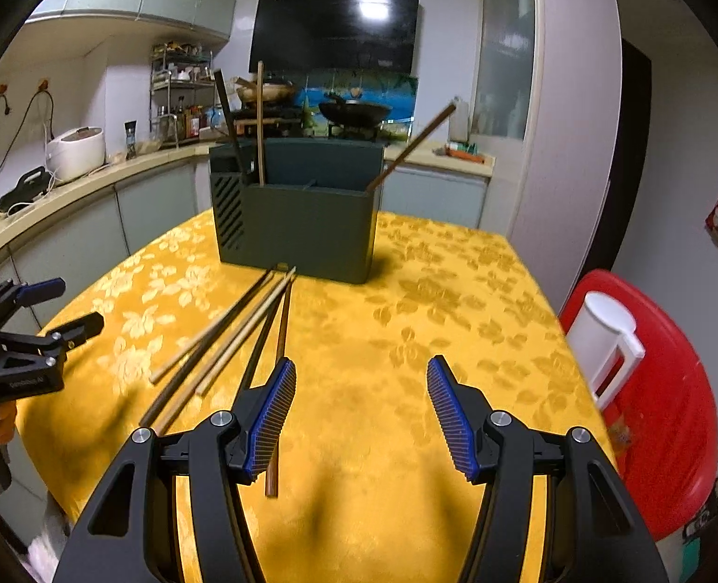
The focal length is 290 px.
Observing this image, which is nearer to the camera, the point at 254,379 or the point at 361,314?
the point at 254,379

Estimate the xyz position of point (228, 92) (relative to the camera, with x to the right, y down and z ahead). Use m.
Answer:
(-0.778, -1.184, 1.282)

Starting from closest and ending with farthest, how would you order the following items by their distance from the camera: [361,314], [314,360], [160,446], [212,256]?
[160,446], [314,360], [361,314], [212,256]

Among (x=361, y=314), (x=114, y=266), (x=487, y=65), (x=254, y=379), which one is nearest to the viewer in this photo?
(x=254, y=379)

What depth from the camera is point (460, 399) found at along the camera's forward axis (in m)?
0.086

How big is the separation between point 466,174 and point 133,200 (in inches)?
46.36

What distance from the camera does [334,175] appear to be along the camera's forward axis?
12.79 inches

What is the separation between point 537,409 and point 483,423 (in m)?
0.191

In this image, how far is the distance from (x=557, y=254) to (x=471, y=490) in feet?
2.783

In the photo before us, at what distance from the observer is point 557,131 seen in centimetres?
55.7

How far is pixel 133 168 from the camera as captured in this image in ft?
2.204

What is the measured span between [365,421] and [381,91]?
155.0 cm

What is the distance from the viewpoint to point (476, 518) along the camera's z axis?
13.1 centimetres

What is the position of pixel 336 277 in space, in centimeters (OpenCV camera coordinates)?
(-2.7, -1.7, 35.2)

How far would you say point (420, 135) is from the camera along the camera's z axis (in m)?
0.242

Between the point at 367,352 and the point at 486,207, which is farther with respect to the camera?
the point at 486,207

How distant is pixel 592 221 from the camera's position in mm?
662

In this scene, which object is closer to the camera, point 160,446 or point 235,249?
point 160,446

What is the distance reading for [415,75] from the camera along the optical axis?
116.6cm

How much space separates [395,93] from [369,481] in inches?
62.72

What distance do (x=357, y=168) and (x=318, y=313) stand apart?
17.3 cm

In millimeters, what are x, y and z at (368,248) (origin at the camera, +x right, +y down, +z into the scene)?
(11, -50, 334)

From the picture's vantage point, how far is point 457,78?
113.7cm
